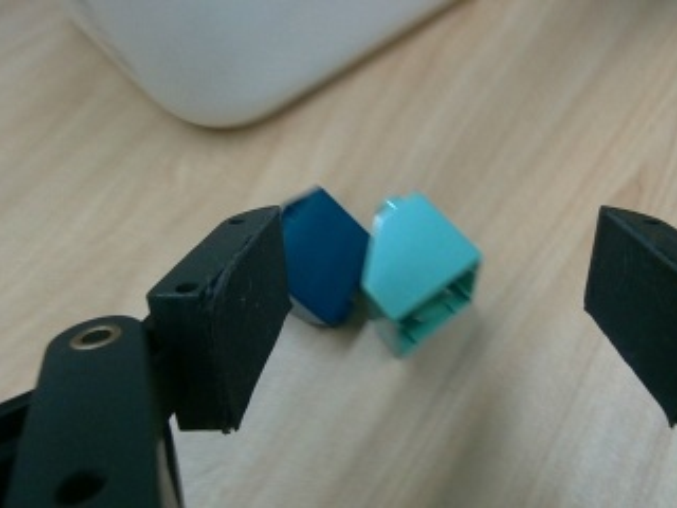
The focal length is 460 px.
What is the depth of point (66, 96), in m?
0.210
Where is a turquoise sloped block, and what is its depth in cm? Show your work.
Location: (422, 267)
Edges: (372, 236), (452, 315)
Apparent size = √((452 − 372)² + (315 − 236)²) = 112 px
Actual size ≈ 3.2 cm
Distance from the camera = focal length × actual size ÷ apparent size = 460 × 3.2 ÷ 112 = 13.1 cm
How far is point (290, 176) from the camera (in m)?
0.182
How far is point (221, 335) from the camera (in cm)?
7.2
